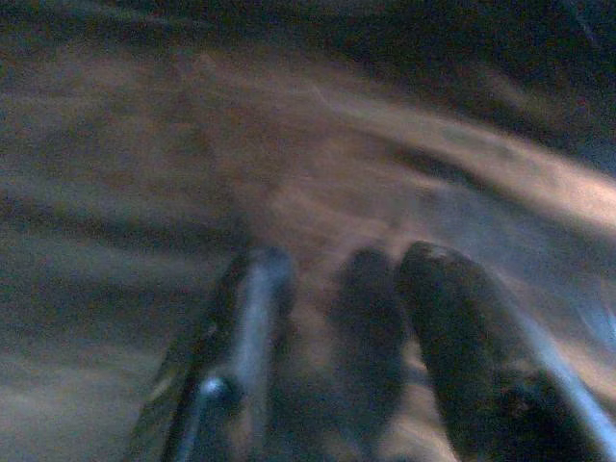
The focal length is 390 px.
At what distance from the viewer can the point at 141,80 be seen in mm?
175

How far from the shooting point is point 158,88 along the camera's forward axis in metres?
0.173

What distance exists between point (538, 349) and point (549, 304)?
0.208ft

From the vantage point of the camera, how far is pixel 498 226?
0.128 metres

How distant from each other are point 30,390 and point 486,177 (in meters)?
0.153

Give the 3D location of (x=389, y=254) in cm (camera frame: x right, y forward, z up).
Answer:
(2.4, 12.2, -0.8)

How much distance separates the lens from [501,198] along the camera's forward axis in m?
0.133

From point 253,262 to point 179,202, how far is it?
2.44 inches

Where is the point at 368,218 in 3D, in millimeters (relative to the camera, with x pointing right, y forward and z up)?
(18, 129, 4)

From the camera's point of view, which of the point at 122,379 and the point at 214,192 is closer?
the point at 122,379

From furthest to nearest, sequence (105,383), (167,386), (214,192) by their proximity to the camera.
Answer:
(214,192), (105,383), (167,386)

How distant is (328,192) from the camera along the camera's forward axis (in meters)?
0.136

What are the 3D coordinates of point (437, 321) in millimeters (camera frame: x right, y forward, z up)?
(25, 78, -18)

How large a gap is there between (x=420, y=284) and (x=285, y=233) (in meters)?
0.052

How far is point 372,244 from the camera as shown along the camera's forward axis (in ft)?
0.407

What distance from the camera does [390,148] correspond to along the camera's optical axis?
5.75 inches

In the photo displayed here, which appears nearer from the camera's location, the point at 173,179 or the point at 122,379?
the point at 122,379

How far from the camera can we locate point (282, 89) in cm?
16.8

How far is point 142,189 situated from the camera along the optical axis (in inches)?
5.61

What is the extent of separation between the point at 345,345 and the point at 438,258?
3.6 cm

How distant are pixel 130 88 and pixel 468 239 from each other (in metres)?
0.155

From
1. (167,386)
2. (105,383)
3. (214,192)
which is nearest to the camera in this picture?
(167,386)

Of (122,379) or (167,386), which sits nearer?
(167,386)
